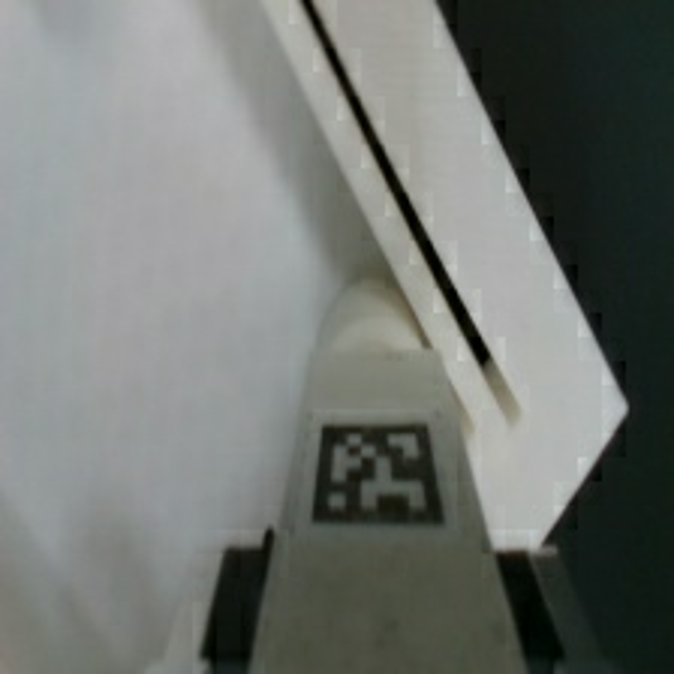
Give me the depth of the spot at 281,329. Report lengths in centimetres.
14.8cm
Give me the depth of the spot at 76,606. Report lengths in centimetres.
16.2cm
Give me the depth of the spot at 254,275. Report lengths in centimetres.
14.6cm
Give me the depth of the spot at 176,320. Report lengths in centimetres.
14.8cm
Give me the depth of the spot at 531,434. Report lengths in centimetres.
12.6cm
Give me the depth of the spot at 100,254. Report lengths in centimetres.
14.5cm
